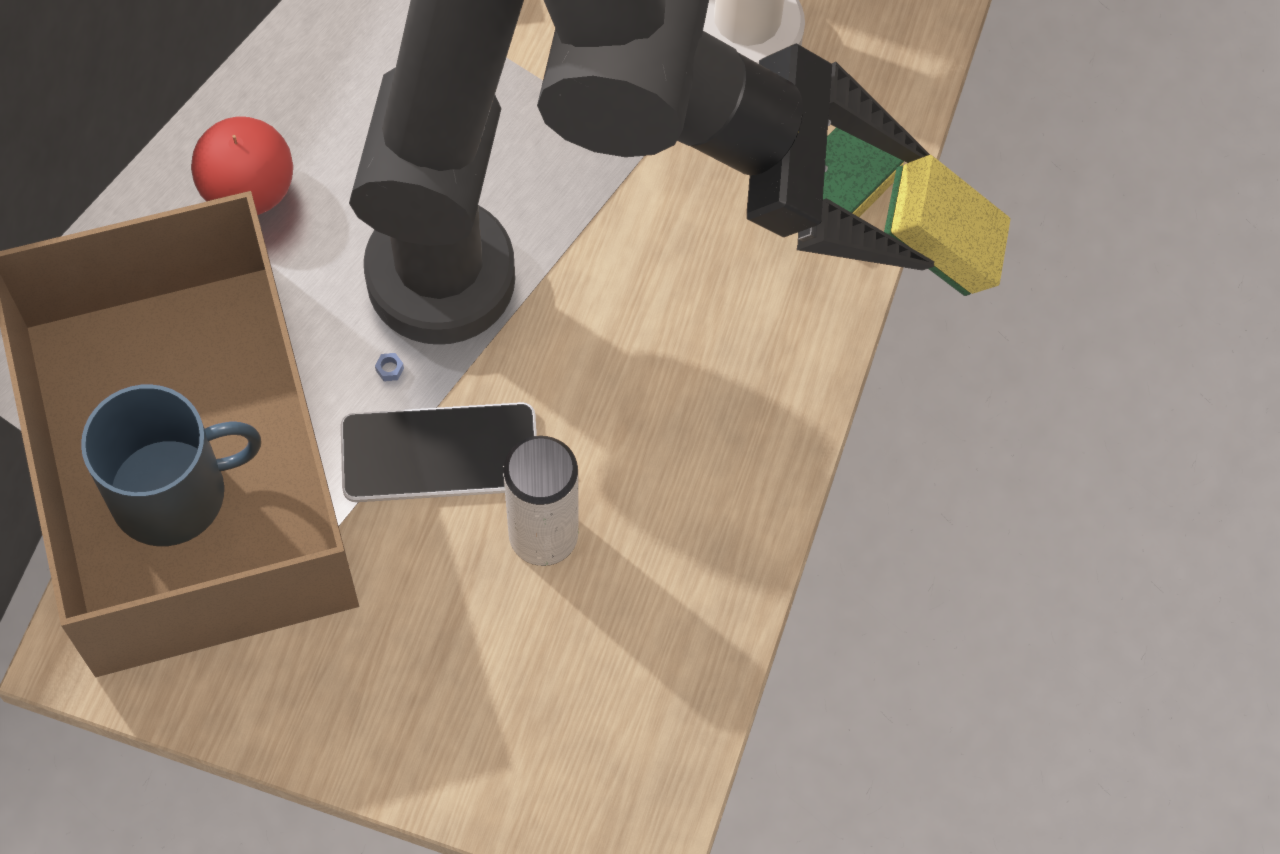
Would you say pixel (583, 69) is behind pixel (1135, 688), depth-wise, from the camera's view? nope
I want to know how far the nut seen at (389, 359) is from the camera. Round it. 1.8m
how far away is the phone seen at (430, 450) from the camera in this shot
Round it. 1.7m
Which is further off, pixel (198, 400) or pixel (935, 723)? pixel (935, 723)
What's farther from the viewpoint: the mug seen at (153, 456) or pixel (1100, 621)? pixel (1100, 621)
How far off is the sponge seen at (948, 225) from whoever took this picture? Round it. 1.6m
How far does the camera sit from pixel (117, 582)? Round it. 1.7m
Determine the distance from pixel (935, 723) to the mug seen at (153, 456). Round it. 1.1m
